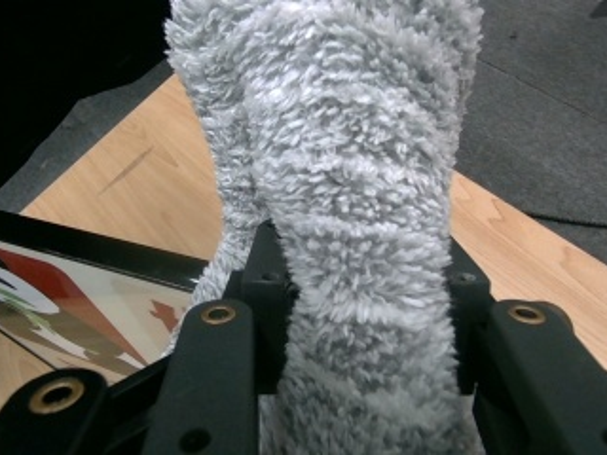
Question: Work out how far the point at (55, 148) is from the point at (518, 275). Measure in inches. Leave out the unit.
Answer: 59.3

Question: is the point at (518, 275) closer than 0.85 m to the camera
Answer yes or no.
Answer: Yes

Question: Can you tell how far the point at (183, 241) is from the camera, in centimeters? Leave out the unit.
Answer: 47.7

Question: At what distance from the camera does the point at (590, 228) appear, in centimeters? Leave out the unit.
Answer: 100.3

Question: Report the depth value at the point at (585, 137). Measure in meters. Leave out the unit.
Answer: 1.095

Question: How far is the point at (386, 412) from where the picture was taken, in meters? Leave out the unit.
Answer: 0.073

